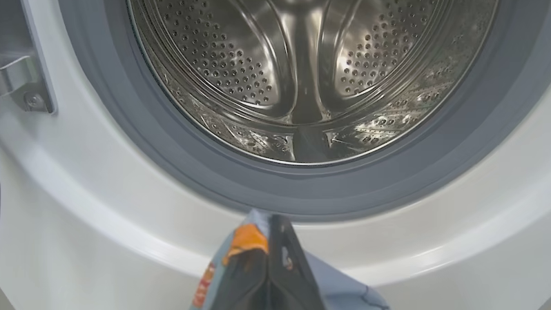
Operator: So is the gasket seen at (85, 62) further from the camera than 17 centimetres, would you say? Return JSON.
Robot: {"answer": true}
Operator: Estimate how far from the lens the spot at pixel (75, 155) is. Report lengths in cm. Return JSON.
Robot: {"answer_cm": 25.8}
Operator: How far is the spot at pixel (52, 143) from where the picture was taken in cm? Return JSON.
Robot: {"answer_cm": 25.1}
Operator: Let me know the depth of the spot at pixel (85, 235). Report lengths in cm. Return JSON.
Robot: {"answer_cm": 28.9}
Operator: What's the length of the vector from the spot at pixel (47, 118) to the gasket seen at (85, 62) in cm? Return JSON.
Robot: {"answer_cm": 5.6}
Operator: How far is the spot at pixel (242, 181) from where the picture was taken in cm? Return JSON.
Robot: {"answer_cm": 29.2}
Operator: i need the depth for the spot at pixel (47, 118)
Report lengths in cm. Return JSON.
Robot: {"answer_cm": 23.9}
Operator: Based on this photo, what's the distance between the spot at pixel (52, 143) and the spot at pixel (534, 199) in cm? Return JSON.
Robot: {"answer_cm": 38.7}
